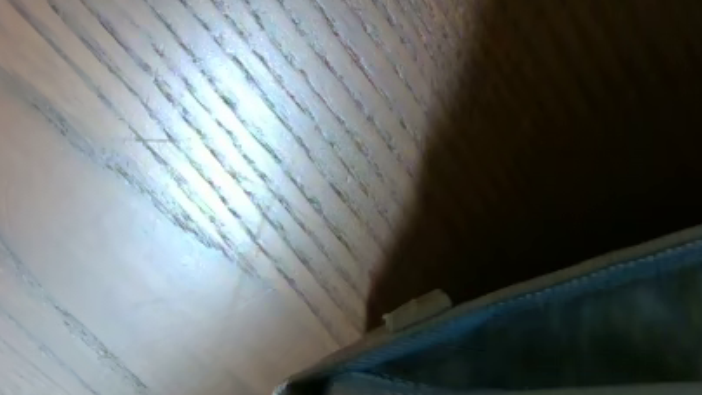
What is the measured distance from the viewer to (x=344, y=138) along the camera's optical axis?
135 mm

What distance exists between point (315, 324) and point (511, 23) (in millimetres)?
97

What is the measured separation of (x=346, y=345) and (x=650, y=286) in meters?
0.082

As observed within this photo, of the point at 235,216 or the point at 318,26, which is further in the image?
the point at 235,216

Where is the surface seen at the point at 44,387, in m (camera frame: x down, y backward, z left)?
(0.068, -0.194, 0.110)

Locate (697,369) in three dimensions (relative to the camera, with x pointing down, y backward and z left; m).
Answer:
(0.045, -0.150, -0.090)

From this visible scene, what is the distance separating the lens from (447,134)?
132mm

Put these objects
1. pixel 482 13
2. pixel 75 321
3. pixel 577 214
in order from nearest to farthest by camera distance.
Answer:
pixel 482 13
pixel 577 214
pixel 75 321

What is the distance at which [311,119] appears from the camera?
133mm

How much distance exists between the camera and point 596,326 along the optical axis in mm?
146

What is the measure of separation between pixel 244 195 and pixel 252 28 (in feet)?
0.141

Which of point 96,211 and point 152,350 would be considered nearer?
point 96,211

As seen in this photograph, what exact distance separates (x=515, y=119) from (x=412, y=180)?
0.027 meters

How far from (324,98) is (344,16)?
0.74 inches

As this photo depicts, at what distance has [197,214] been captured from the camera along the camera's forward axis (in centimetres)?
15.0

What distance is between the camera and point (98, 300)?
170mm

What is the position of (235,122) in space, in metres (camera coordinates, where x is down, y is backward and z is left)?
(-0.018, -0.136, 0.028)

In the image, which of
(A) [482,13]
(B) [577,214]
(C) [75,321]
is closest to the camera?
(A) [482,13]

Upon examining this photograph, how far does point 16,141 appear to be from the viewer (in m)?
0.145

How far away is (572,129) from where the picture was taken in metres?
0.128

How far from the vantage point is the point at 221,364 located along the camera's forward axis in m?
0.178

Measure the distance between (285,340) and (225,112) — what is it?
0.073 meters
